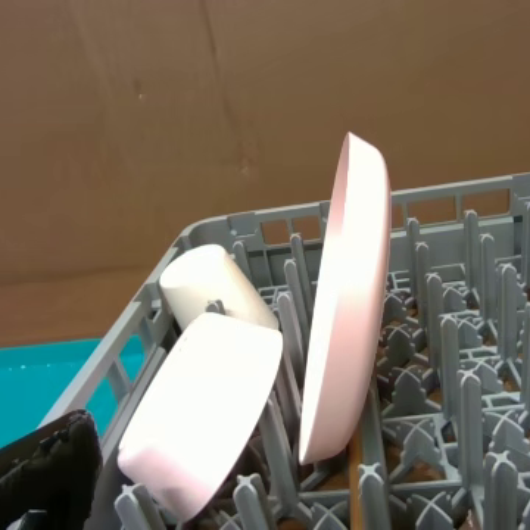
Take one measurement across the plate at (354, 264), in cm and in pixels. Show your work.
Physical size ≈ 14.7 cm
Edge pixels: (327, 457), (371, 147)
Size in the image = sqrt((371 - 327)^2 + (457 - 147)^2) = 313 px
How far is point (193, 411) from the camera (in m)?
0.239
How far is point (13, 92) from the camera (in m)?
0.568
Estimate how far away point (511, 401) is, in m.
0.317
